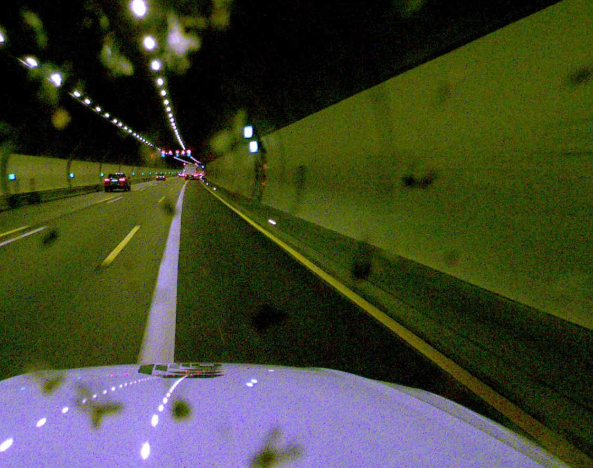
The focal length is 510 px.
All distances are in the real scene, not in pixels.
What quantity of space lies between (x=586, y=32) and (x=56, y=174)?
162 feet

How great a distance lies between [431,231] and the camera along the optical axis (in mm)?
8251

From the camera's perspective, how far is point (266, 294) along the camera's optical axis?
656 cm

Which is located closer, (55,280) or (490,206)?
(55,280)

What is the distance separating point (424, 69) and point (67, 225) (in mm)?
9823

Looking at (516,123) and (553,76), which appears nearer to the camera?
(553,76)

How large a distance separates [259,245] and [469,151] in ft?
15.7

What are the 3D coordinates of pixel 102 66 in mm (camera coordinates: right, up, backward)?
(-11924, 10171, -29053)

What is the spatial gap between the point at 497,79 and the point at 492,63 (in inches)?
8.4

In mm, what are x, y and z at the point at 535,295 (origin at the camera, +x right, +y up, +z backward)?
(2263, -556, -5951)

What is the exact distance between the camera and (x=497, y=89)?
668 centimetres

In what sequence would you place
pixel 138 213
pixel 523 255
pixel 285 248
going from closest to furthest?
pixel 523 255 → pixel 285 248 → pixel 138 213

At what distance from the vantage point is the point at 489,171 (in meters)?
7.04

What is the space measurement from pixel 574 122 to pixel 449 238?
2.46 m

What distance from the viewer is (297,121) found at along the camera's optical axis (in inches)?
640

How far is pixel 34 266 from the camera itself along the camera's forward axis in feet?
23.8

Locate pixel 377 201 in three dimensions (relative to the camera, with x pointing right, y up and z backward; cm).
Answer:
(143, 64, -1039)

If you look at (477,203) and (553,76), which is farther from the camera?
(477,203)

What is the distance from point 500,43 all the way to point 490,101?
28.7 inches

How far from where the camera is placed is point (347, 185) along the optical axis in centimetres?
1226

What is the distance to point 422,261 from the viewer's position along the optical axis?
8.22 metres

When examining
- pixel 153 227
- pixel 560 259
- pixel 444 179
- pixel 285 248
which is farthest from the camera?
pixel 153 227

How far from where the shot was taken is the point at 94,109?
140ft
